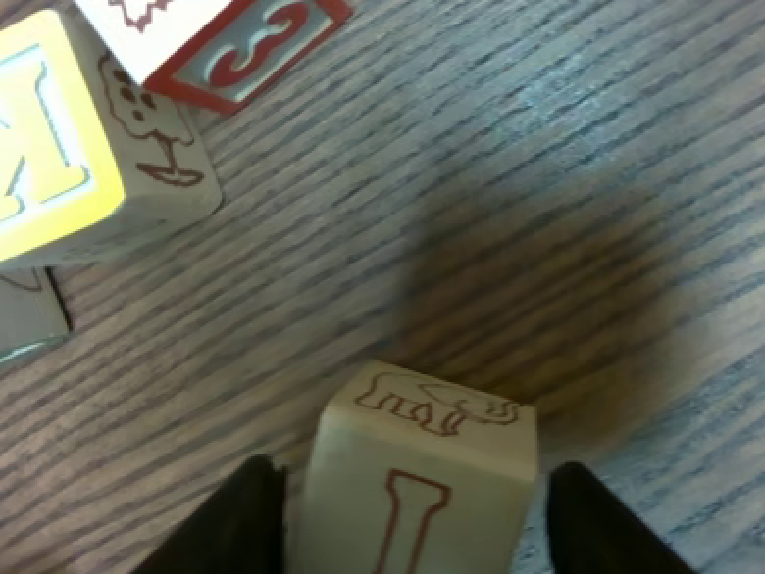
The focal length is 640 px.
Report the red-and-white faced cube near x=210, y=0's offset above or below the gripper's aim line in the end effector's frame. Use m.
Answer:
0.067 m up.
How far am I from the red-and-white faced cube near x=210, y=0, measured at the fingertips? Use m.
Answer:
0.077 m.
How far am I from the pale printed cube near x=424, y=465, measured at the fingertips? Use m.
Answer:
0.016 m.
